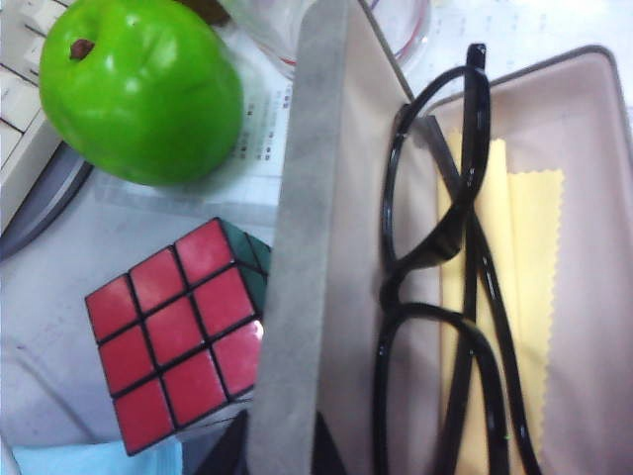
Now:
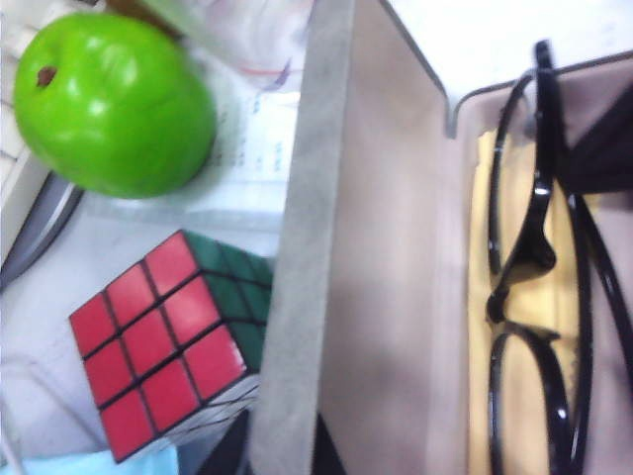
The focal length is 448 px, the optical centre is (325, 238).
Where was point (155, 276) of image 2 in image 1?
[187, 263]
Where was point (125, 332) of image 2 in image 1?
[148, 319]
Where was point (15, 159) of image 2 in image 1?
[22, 133]
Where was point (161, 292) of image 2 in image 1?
[192, 280]
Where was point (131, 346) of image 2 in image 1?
[154, 334]
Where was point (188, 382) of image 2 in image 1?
[216, 375]
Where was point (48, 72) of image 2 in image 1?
[84, 45]
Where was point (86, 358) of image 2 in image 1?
[101, 343]
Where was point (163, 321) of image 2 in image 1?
[192, 310]
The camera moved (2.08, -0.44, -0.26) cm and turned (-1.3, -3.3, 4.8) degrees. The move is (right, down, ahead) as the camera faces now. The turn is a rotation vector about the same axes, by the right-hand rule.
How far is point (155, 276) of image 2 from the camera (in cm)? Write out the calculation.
In image 1: (187, 263)
Lens distortion: small
With the camera's turn undone = (187, 263) rotated by (1.3, 3.3, -4.8) degrees = (217, 263)
Shift in x = 217 - 155 = 62 px
Pixels from centre = 217 - 325 = -108 px
Depth = (focal length · move right - pixels from centre · move ahead) / shift = (448 · 2.08 - (-108) · (-0.26)) / 62 = (931.84 - 28.08) / 62 = 903.76 / 62 = 14.6 cm
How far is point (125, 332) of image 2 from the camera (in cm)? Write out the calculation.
In image 1: (148, 319)
Lens distortion: small
With the camera's turn undone = (148, 319) rotated by (1.3, 3.3, -4.8) degrees = (185, 320)
Shift in x = 185 - 125 = 60 px
Pixels from centre = 185 - 325 = -140 px
Depth = (focal length · move right - pixels from centre · move ahead) / shift = (448 · 2.08 - (-140) · (-0.26)) / 60 = (931.84 - 36.4) / 60 = 895.44 / 60 = 14.9 cm
